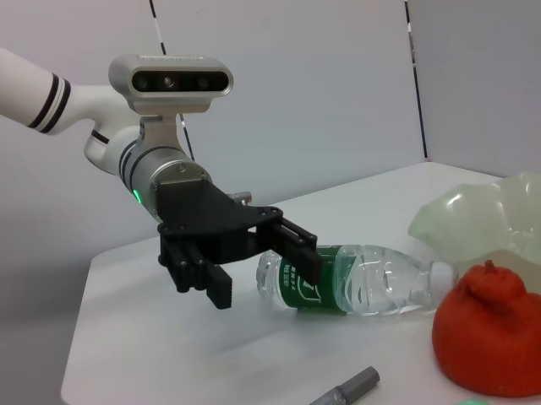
The bottle at x=363, y=282 lies at roughly 0.438 m from the camera.
The camera's distance to point x=385, y=181 comes out to 0.855 m.
The straight-line distance between point x=79, y=159 and the orange at x=490, y=337 is 0.666 m.
Out of point x=327, y=88 and the orange at x=490, y=337, closest to the camera is the orange at x=490, y=337.
